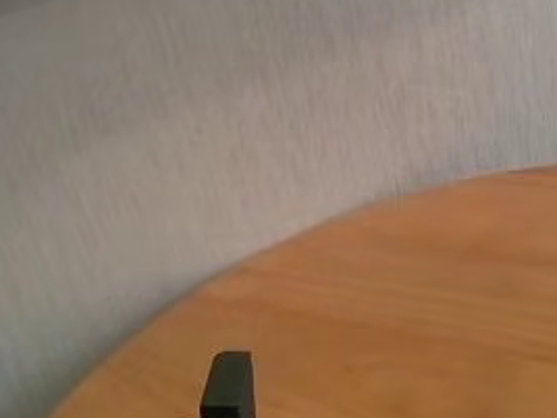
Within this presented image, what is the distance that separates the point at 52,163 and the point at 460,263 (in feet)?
0.856

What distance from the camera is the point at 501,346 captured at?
43.1 centimetres

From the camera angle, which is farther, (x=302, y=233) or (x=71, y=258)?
(x=302, y=233)

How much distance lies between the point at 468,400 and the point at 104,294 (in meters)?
0.263

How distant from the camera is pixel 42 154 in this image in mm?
513

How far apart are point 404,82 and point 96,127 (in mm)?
226

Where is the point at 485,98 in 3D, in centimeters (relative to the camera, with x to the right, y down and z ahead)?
(16.6, -8.8, 63.6)

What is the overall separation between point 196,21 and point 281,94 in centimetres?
7.9

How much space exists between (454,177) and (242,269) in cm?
19.1

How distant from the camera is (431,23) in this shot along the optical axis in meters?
0.593

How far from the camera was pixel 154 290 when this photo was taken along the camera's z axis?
573 mm

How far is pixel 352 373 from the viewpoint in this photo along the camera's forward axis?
1.469 feet

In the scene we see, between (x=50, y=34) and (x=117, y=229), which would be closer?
(x=50, y=34)

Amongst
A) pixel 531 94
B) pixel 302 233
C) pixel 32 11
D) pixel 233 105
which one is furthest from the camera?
pixel 531 94

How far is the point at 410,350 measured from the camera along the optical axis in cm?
45.2

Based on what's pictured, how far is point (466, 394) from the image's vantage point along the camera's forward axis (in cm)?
40.8

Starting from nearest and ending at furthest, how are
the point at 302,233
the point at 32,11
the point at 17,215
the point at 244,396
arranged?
1. the point at 244,396
2. the point at 32,11
3. the point at 17,215
4. the point at 302,233

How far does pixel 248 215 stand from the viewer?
58.4 cm

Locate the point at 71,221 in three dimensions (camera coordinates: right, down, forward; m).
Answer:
(-0.129, 0.007, 0.534)

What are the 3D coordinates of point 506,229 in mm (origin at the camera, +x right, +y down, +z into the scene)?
(151, 14, 531)

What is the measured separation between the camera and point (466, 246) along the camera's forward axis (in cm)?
52.6

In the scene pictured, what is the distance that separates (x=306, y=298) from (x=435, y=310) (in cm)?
8.9

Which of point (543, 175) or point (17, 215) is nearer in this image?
point (17, 215)
